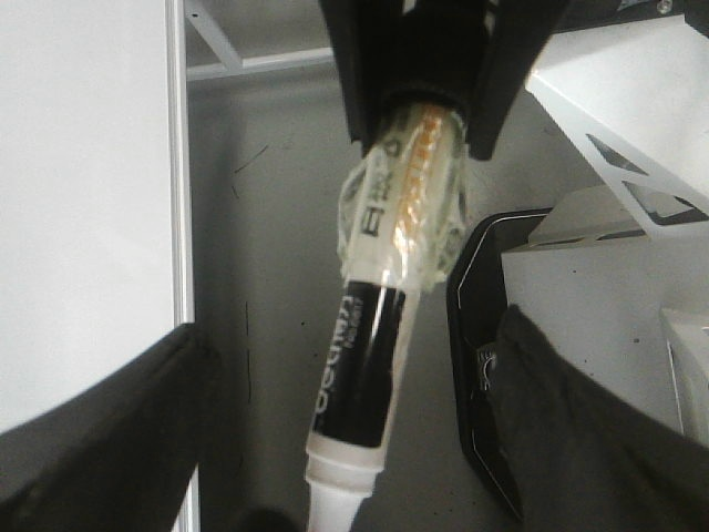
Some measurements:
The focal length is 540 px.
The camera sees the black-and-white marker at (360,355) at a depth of 0.10 m.
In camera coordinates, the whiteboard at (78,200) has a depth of 0.39 m.
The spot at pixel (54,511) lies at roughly 0.06 m from the camera.
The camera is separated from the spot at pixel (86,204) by 0.39 m.
